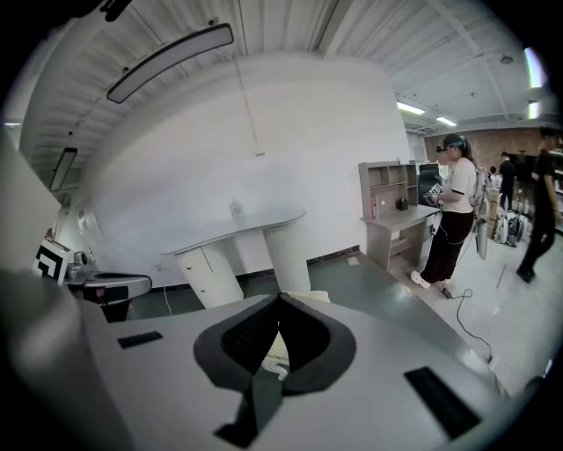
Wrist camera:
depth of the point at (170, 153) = 1.02 m.
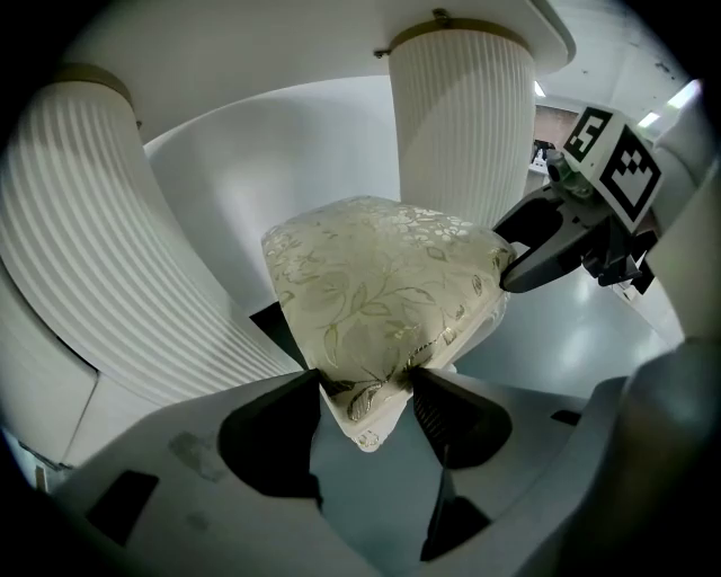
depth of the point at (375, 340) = 0.09 m.
